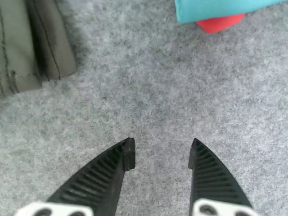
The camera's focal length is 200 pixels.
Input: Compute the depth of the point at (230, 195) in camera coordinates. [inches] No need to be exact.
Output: roughly 3 in
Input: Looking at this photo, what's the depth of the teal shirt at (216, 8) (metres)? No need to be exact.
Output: roughly 0.09 m
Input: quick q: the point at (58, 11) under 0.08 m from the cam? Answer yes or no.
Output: no
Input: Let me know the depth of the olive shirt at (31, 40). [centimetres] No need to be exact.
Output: roughly 12 cm
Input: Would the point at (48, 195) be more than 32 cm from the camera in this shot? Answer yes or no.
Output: no
